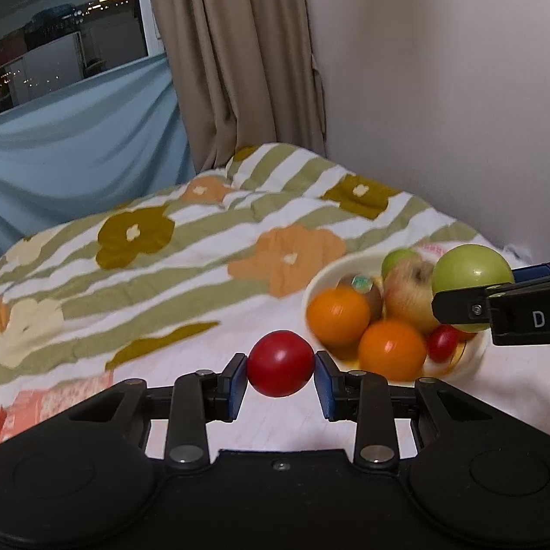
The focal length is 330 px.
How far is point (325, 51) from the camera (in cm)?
112.2
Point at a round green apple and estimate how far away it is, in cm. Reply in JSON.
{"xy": [466, 265], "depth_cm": 16.5}
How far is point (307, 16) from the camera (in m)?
1.05
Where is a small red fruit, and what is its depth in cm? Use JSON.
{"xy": [281, 360], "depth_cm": 14.0}
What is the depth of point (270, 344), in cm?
14.5
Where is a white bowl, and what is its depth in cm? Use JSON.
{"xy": [365, 262], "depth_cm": 38.7}
